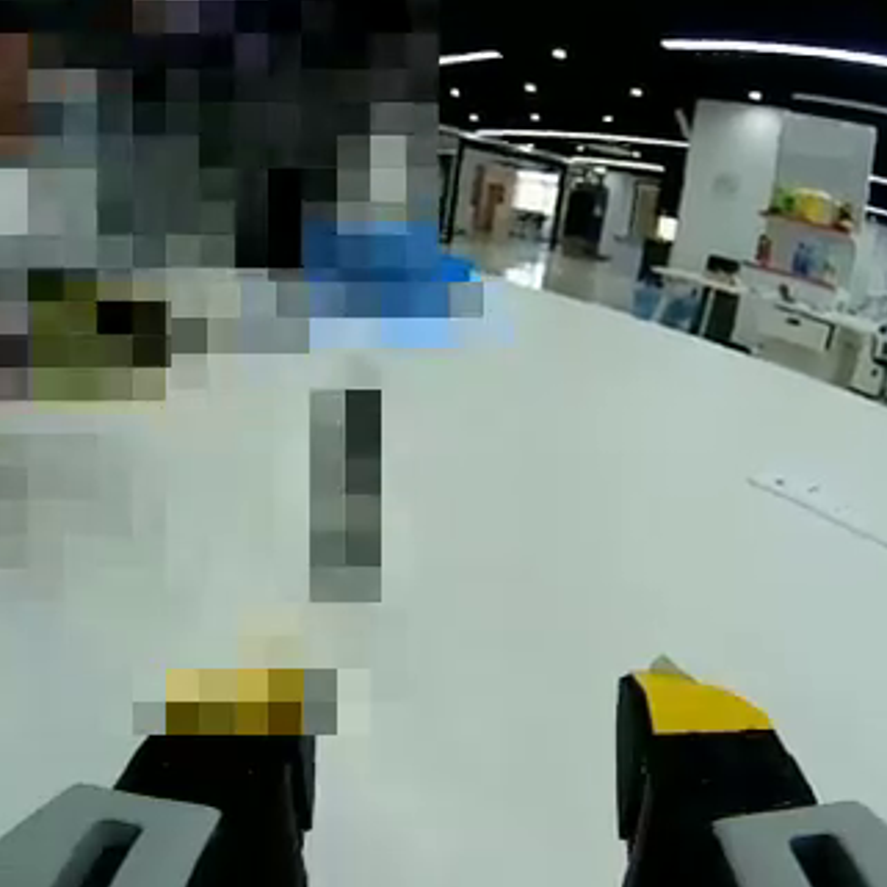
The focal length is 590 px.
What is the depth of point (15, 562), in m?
0.225
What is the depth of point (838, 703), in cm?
22.3
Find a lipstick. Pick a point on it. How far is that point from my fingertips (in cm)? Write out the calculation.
Where the fingertips would meet: at (527, 633), depth ≈ 12.8 cm
Lipstick: at (344, 493), depth ≈ 36.8 cm
Forward = object depth − fingertip depth = 36.8 − 12.8 = 24.0 cm
Right of the fingertips ≈ -9.8 cm
Down from the fingertips ≈ 0.8 cm
Total distance = √(forward² + right² + down²) = √(24.0² + (-9.8)² + 0.8²) = 25.9 cm
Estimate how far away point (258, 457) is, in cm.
39.2
